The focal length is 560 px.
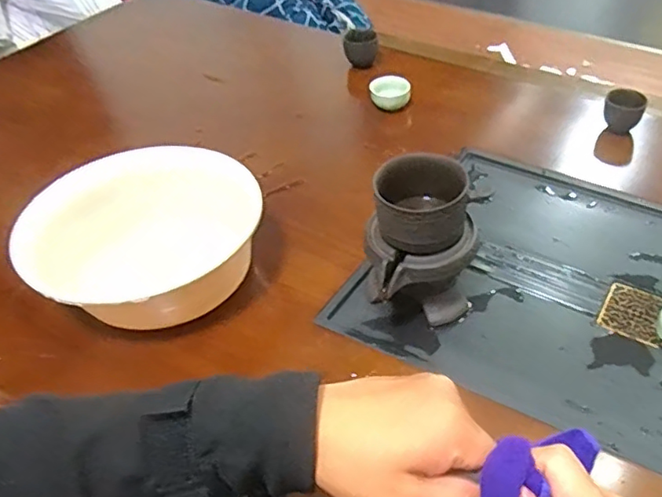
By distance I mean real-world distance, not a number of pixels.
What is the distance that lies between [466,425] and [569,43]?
2.43 m

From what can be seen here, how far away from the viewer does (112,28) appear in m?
1.11

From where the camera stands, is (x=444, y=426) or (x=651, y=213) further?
(x=651, y=213)

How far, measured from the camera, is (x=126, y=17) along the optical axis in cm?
114.8

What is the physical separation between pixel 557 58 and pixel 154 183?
213.8 centimetres

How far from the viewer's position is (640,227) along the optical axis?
656mm

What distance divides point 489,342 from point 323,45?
67.4 centimetres

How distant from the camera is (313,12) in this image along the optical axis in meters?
2.09

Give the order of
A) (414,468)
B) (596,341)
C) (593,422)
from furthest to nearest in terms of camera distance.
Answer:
(596,341) → (593,422) → (414,468)

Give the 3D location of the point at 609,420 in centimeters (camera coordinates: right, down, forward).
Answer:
(25.8, 15.8, 46.8)

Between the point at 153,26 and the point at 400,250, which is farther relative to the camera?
the point at 153,26

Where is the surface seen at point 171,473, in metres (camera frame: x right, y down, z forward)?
(-0.077, 0.111, 0.282)

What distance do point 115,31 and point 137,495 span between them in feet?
3.23

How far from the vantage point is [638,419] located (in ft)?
1.52

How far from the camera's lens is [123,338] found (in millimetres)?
599

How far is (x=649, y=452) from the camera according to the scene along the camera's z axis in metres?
0.44

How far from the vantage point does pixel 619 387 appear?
0.49 m

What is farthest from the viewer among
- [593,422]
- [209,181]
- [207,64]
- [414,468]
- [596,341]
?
[207,64]

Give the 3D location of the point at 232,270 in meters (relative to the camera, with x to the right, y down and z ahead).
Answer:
(-0.091, 0.025, 0.573)

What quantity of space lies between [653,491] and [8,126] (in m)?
0.94

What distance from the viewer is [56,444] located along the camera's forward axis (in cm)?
28.3

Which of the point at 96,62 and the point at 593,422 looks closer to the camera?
the point at 593,422

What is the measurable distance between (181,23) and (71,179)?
530mm
